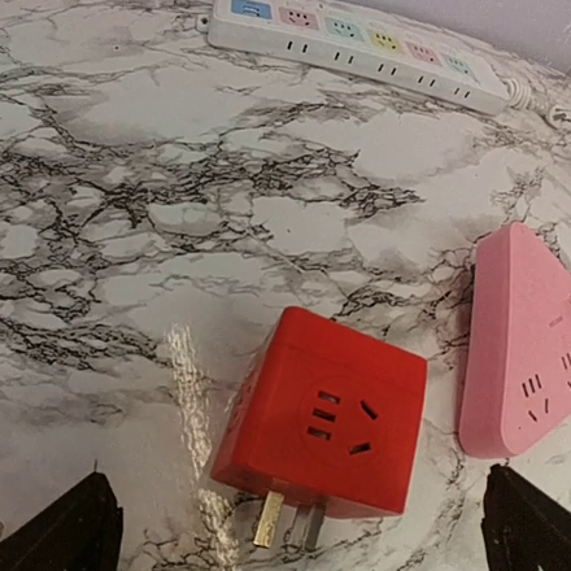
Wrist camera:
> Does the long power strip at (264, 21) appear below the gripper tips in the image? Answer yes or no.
No.
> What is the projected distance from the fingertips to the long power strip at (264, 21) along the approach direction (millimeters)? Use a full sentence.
Moving straight along its axis, the tool tip reaches the level of the long power strip after 309 millimetres.
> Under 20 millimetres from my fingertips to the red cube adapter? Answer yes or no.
No
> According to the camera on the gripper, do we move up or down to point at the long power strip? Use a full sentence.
In my own camera frame, to point at the long power strip I have to go up.
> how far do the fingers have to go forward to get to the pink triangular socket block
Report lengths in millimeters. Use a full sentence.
Depth-wise, along the approach, the pink triangular socket block lies in front of the fingers by 99 millimetres.
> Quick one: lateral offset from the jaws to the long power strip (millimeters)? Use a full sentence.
To be in line with the long power strip, the fingertips should slide 28 millimetres to the left.
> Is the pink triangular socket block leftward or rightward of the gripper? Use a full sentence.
To center on the pink triangular socket block, the arm must translate right.
